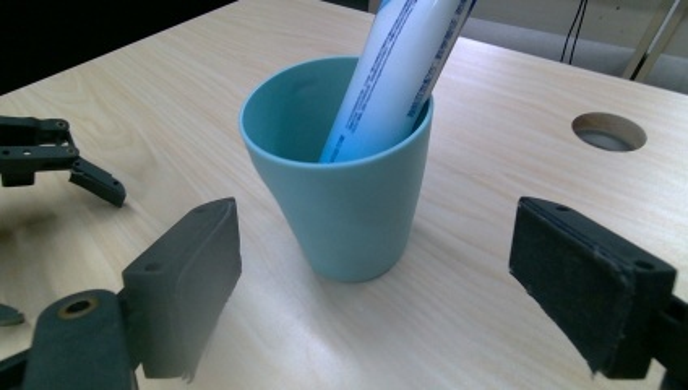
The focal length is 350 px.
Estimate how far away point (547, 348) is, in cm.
17.3
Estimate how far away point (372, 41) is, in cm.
15.0
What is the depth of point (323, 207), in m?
0.15
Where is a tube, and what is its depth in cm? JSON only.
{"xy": [419, 25], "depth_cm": 13.4}
